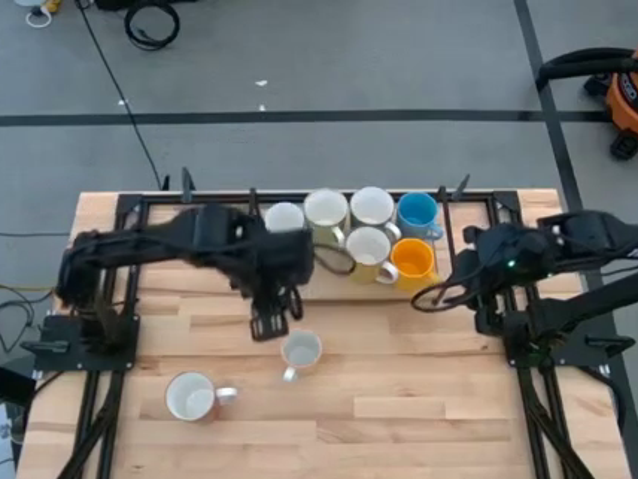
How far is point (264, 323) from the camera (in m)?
0.696
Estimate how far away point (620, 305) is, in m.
0.825
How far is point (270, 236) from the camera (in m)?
0.604
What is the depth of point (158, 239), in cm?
59.2
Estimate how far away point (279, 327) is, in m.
0.687
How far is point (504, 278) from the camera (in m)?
0.702
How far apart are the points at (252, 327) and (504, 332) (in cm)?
38.3
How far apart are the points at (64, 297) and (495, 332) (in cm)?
63.3
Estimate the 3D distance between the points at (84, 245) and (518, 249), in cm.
56.5
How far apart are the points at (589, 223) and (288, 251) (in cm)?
39.5
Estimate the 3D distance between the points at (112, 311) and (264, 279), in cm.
40.4
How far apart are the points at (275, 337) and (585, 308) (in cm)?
56.9
